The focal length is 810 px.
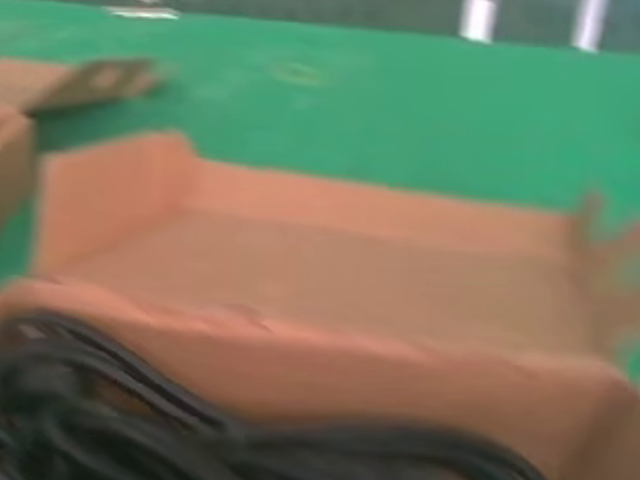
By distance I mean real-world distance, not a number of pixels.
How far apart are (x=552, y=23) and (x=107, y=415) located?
2.949 meters

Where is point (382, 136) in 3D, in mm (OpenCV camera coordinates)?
(44, -75, 581)

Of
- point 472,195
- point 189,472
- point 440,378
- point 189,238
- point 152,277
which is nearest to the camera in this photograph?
point 189,472

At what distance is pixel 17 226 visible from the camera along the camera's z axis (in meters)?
0.452

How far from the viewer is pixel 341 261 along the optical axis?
434mm

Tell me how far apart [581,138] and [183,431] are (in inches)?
16.31

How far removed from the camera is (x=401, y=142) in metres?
0.572

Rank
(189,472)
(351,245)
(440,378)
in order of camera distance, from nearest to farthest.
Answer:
(189,472) → (440,378) → (351,245)

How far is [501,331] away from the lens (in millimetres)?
378

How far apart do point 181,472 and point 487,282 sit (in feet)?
0.727

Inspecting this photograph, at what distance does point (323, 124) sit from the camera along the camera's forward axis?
593mm

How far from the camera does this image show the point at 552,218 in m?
0.467

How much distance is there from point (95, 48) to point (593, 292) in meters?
0.510

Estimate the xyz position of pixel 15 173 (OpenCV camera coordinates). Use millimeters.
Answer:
(-176, -39, 453)

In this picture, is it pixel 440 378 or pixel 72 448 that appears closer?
pixel 72 448

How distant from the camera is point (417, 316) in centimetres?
38.4

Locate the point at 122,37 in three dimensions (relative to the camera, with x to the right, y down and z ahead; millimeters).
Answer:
(-185, -189, 735)

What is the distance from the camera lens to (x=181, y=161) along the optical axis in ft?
1.576

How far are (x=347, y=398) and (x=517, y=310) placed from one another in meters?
0.127

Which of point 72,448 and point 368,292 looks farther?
point 368,292

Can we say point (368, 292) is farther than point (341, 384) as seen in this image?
Yes

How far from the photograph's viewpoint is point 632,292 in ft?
1.078
